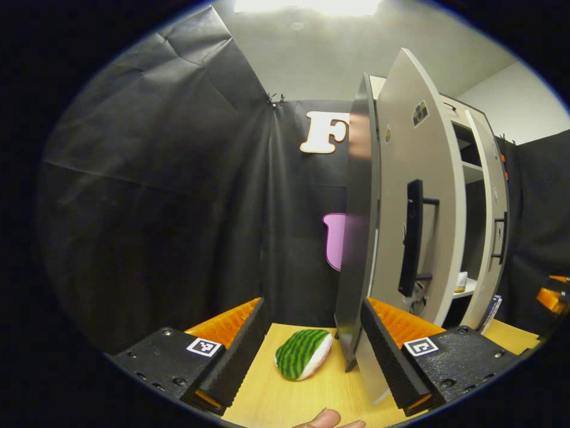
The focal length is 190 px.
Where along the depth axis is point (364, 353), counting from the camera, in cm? roughly 28.4 cm
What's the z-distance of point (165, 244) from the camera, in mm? roughly 386 mm
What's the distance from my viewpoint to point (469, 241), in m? roughly 0.471 m
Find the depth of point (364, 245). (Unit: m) roughly 0.381 m
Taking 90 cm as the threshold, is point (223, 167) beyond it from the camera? nope
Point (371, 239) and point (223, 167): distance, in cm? roughly 52.7 cm
